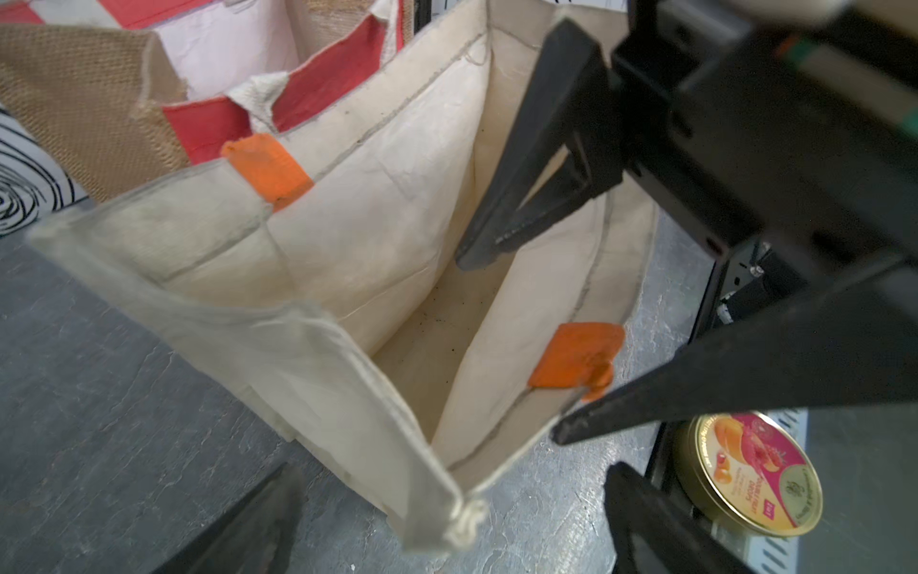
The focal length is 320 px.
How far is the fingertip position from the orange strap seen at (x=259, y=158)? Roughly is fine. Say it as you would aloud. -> six inches
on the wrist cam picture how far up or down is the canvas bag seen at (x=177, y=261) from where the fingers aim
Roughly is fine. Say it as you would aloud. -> up: two inches
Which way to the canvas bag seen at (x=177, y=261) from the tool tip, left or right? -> left
